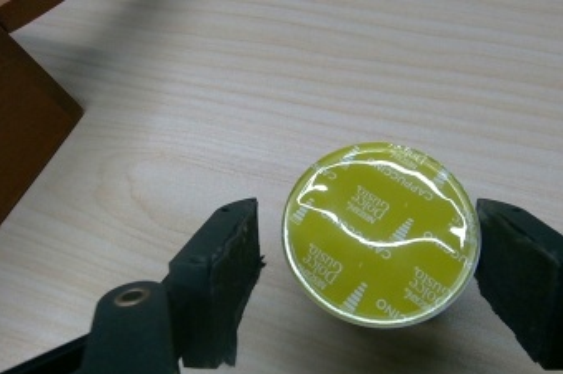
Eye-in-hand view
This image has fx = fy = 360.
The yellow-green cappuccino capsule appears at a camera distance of 9 cm.
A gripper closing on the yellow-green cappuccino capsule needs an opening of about 5 cm.
